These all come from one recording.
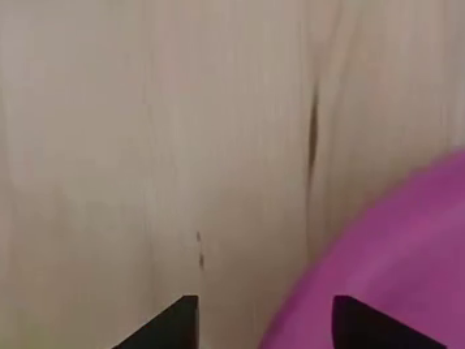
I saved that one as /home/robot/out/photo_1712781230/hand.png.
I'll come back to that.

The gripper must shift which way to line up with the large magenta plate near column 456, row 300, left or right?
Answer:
Right
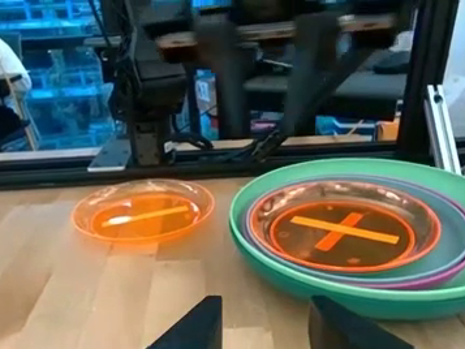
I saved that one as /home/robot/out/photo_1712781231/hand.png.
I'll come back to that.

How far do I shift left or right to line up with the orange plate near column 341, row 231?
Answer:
Right by 9 centimetres
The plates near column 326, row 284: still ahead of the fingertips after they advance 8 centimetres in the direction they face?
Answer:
Yes
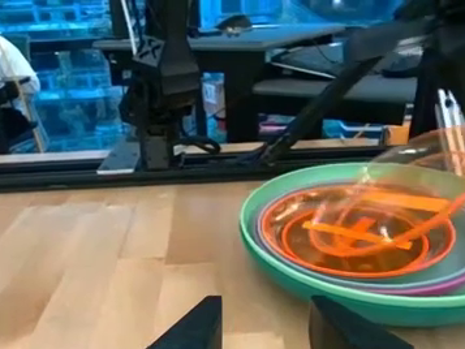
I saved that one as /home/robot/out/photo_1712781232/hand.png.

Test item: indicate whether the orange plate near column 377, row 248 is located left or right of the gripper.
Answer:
Right
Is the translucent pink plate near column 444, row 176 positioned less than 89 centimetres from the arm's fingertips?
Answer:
Yes
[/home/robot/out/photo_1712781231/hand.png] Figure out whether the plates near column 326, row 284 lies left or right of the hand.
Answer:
Right
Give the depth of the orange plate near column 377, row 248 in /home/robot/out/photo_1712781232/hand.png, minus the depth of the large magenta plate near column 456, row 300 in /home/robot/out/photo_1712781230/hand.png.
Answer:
19 centimetres
